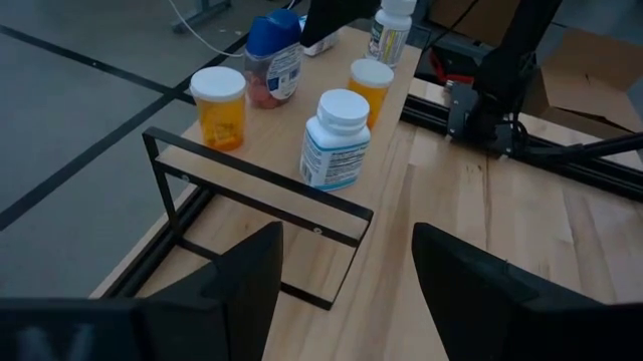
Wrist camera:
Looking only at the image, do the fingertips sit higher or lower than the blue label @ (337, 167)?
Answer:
lower
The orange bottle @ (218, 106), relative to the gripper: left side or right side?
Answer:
left
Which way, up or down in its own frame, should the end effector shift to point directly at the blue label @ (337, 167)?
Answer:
down
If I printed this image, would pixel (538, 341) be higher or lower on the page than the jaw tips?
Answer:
lower
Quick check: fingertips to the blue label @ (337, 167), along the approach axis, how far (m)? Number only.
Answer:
0.166
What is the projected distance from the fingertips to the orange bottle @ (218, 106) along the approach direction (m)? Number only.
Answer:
0.181
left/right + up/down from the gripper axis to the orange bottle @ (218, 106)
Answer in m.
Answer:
left 0.099, up 0.023
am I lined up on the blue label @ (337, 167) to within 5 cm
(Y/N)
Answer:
Y
